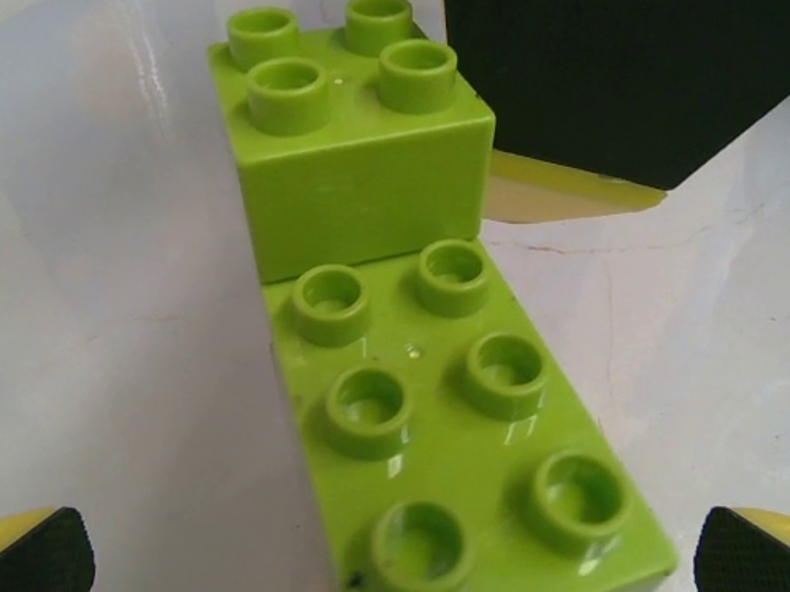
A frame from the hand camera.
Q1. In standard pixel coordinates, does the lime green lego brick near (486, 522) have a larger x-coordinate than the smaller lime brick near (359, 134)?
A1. yes

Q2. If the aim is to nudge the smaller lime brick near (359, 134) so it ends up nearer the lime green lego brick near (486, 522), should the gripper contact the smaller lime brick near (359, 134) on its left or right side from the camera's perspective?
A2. left

